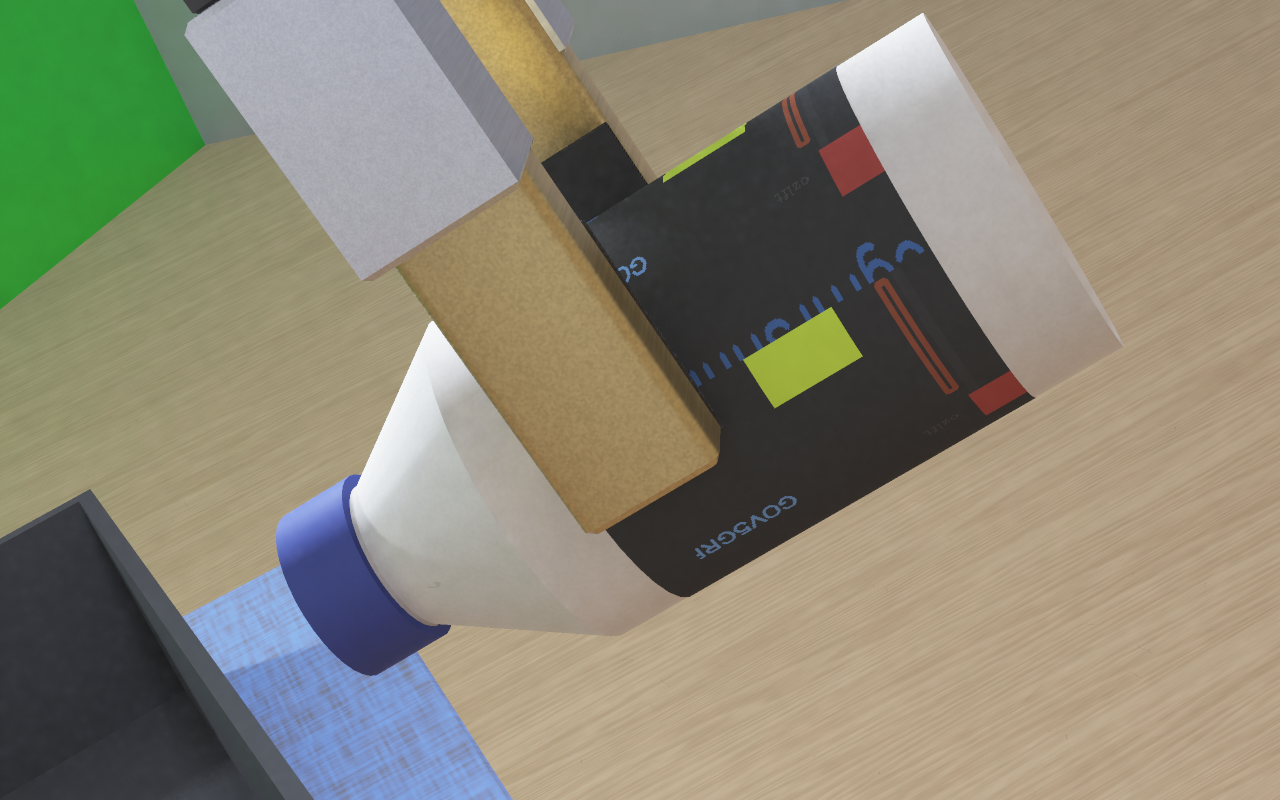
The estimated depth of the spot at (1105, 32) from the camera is 3.55 m.
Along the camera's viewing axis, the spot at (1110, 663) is 2.07 m out.
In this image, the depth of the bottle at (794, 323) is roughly 0.31 m.
